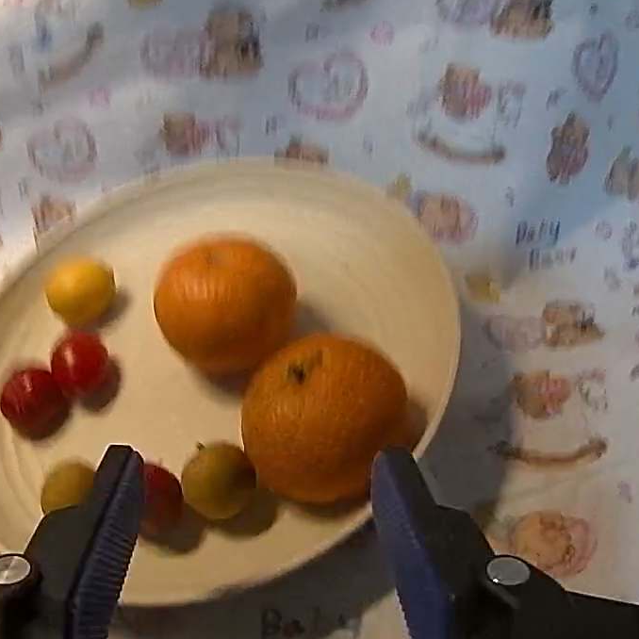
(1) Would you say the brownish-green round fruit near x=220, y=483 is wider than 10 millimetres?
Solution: Yep
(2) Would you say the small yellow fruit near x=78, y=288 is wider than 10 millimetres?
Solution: Yep
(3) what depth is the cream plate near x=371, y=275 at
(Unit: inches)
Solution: Close to 8.7 inches.
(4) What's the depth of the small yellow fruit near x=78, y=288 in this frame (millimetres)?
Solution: I'd estimate 235 millimetres.
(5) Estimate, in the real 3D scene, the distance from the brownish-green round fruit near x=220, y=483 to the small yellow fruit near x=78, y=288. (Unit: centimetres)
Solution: I get 11.4 centimetres.
